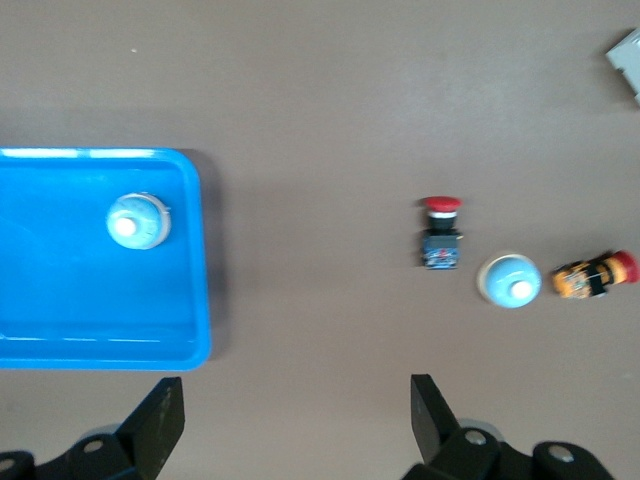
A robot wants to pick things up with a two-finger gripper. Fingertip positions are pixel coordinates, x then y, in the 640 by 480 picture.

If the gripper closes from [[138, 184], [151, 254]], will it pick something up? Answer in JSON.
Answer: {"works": true}

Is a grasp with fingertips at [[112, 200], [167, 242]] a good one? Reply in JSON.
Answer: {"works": true}

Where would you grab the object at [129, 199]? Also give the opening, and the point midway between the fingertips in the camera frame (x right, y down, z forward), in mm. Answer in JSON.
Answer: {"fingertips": [[124, 185], [158, 254]], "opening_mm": 85, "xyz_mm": [-205, -24, 437]}

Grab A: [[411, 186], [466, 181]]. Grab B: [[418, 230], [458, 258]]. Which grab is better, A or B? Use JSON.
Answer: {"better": "B", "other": "misses"}

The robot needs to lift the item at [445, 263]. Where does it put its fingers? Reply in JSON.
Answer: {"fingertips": [[413, 231], [465, 232]]}

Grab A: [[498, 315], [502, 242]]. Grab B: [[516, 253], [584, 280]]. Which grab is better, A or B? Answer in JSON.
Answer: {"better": "A", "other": "slips"}

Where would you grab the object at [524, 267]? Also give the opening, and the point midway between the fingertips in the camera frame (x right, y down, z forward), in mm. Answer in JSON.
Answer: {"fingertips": [[484, 304], [530, 251]], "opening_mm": 81, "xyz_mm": [215, 43, 449]}

